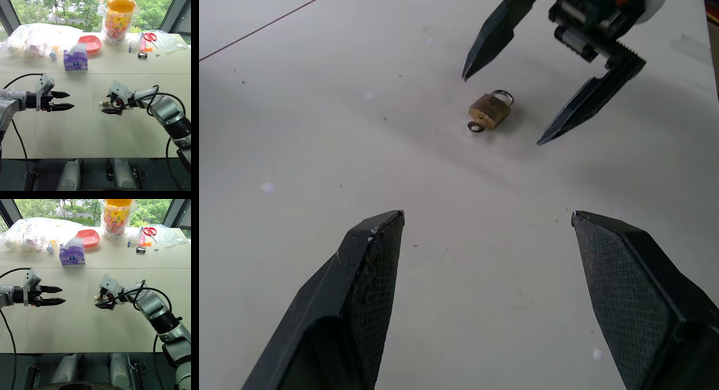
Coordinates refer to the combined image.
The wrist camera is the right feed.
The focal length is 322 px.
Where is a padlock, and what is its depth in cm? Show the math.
Location: (491, 110)
Edge pixels: (477, 99), (500, 122)
Size in the image = sqrt((500 - 477)^2 + (122 - 99)^2) = 33 px
Real size ≈ 2.4 cm
Distance = focal length * real size / size in the image = 322 * 2.4 / 33 = 23.4 cm
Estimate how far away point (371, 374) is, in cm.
7.0
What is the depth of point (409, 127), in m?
0.231
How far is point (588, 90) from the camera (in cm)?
19.0
